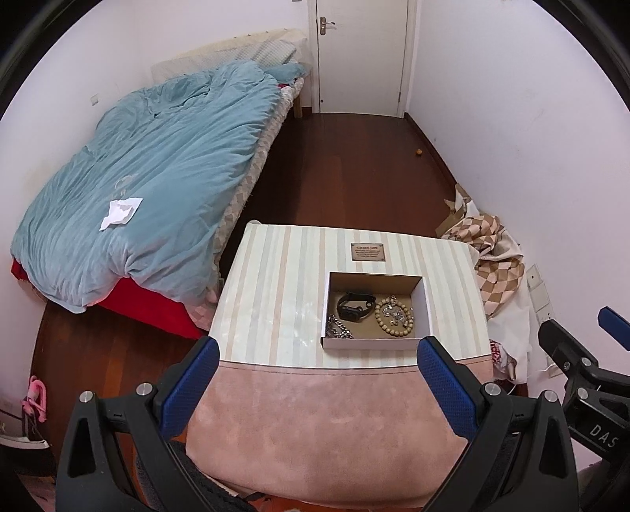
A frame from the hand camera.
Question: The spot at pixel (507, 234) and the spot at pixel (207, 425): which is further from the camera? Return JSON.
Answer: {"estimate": "spot at pixel (507, 234)"}

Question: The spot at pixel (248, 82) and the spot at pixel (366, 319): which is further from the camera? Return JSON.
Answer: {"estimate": "spot at pixel (248, 82)"}

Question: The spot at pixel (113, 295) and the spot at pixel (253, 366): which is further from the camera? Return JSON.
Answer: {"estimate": "spot at pixel (113, 295)"}

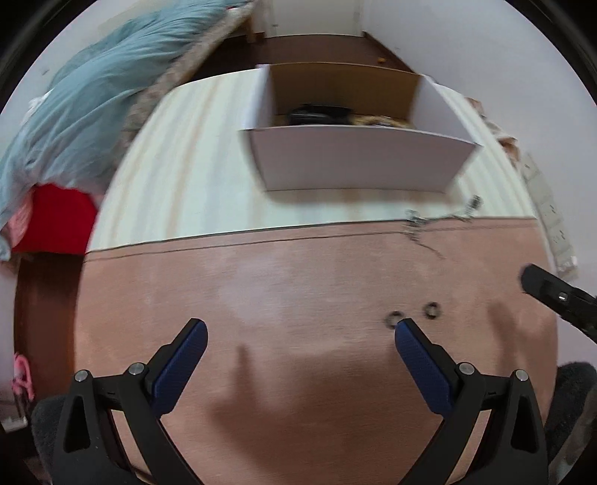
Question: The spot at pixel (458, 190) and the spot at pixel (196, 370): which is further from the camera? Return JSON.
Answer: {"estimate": "spot at pixel (458, 190)"}

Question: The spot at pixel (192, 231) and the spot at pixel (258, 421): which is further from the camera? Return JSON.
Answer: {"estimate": "spot at pixel (192, 231)"}

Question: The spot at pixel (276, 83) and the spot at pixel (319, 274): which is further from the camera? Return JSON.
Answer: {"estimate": "spot at pixel (276, 83)"}

